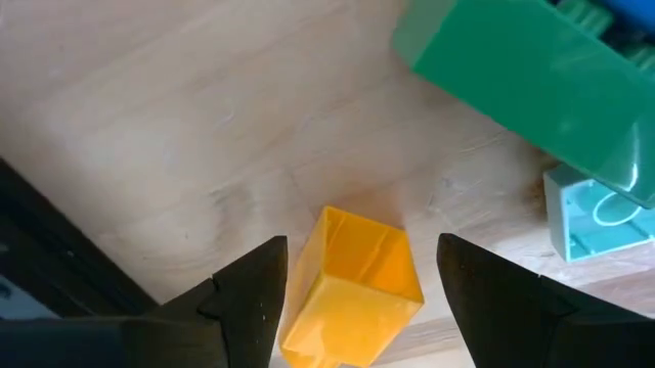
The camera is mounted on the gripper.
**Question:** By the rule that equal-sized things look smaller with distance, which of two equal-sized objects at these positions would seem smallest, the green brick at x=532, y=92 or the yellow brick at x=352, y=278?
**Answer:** the yellow brick

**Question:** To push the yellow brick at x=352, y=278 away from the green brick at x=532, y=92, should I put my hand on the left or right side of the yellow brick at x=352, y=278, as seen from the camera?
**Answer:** right

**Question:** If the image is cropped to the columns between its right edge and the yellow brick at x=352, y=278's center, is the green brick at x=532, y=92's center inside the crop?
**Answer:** yes

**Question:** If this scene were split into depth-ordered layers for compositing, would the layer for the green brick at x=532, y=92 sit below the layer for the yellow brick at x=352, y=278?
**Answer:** no

